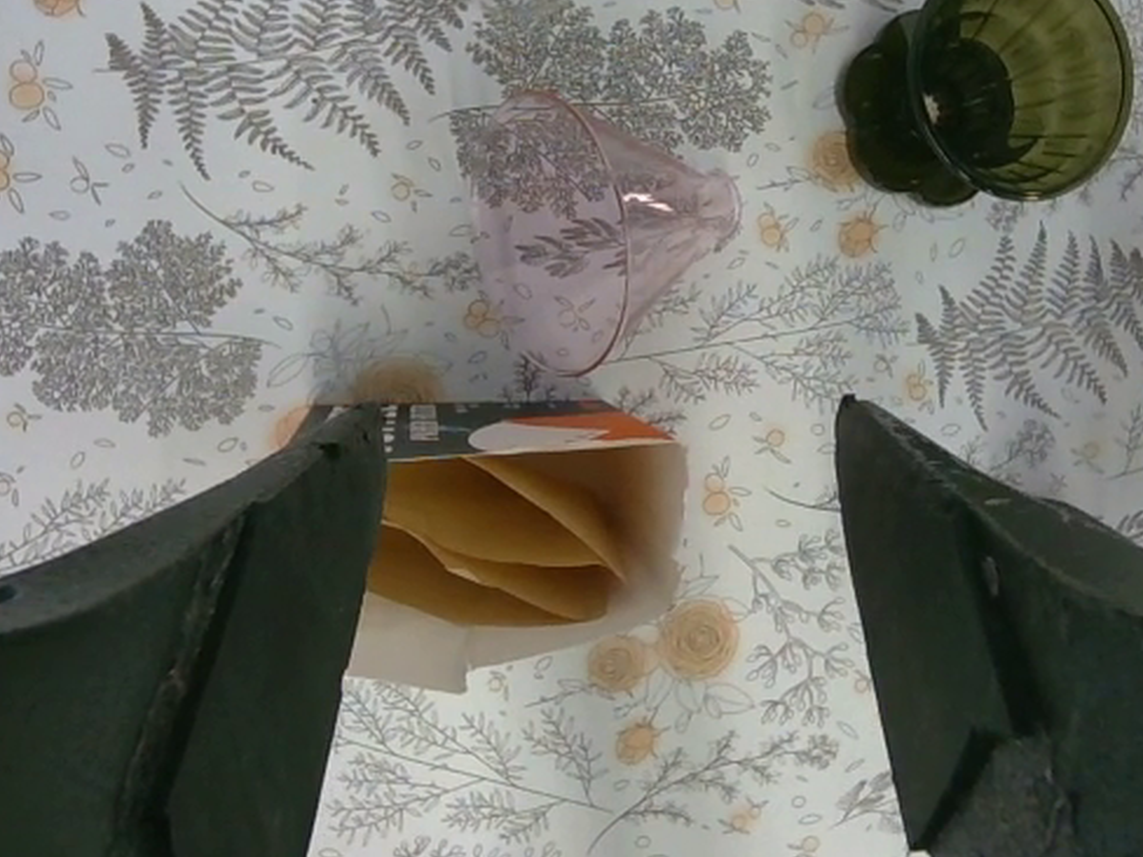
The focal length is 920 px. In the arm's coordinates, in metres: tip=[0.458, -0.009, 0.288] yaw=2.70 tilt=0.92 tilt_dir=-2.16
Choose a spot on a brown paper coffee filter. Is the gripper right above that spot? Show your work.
Brown paper coffee filter: at (453, 504)
Going straight down, the gripper lands at: (503, 377)
Offset right in the image ≈ -0.024 m
Offset up in the image ≈ -0.041 m
Image right, in the arm's axes = (cos(yaw), sin(yaw)) = (cos(2.70), sin(2.70)) = (-0.904, 0.427)
Image up, in the arm's axes = (-sin(yaw), cos(yaw)) = (-0.427, -0.904)
Move = offset right * image right + offset up * image up = -0.024 * (-0.904, 0.427) + (-0.041) * (-0.427, -0.904) = (0.039, 0.027) m
Goal = tip + move = (0.458, -0.009) + (0.039, 0.027) = (0.497, 0.018) m
Length of the move = sqrt(0.039^2 + 0.027^2) = 0.047 m
Lined up (within 0.02 m)? 0.047 >= 0.02, so no
